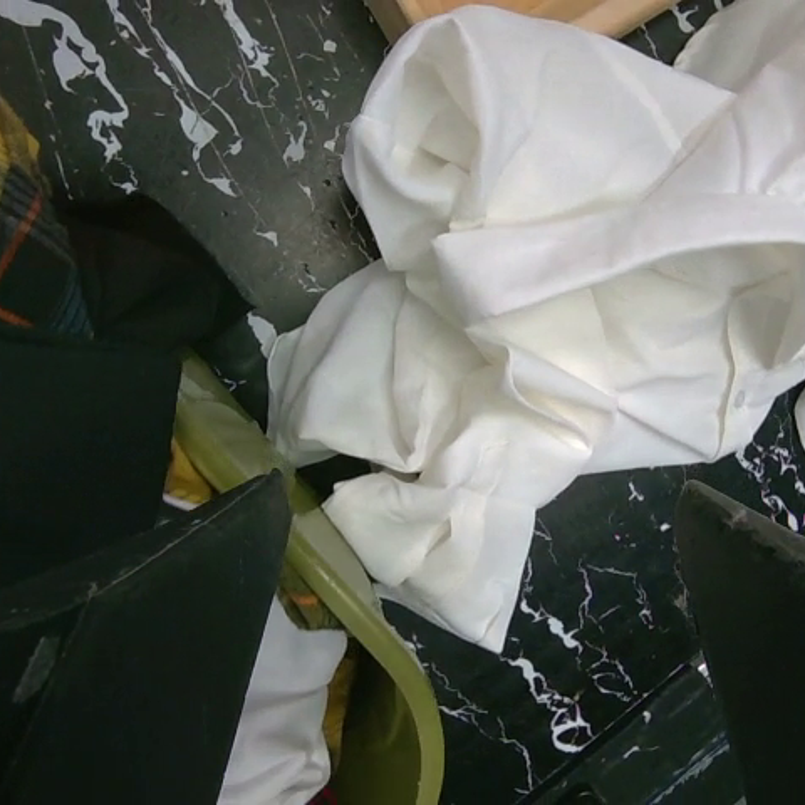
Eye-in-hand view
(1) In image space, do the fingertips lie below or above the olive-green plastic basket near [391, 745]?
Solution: above
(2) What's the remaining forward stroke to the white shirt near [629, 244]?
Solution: 143mm
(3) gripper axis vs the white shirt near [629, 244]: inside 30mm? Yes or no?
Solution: no
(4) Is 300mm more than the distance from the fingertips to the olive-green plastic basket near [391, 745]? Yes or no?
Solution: yes
